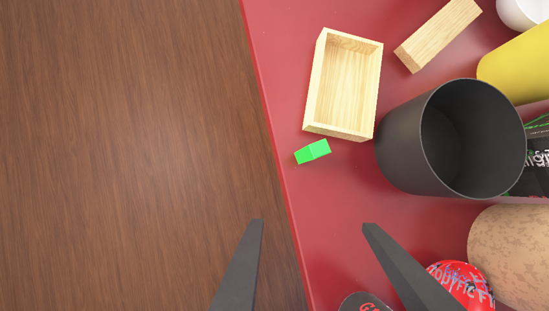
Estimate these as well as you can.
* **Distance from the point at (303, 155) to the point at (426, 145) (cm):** 15.7
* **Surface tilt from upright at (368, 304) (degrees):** 0
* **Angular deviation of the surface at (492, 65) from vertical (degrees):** 3
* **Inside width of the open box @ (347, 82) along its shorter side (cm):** 6.1
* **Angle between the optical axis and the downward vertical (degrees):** 11
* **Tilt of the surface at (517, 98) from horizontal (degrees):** 87
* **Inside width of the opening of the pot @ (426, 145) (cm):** 10.8
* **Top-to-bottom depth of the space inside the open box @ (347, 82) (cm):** 2.0
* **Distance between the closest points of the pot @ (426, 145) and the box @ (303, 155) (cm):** 7.4
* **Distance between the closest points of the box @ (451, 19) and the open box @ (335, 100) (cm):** 3.0
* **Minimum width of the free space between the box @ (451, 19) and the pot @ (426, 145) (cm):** 3.7
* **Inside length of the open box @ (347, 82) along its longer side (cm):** 10.1
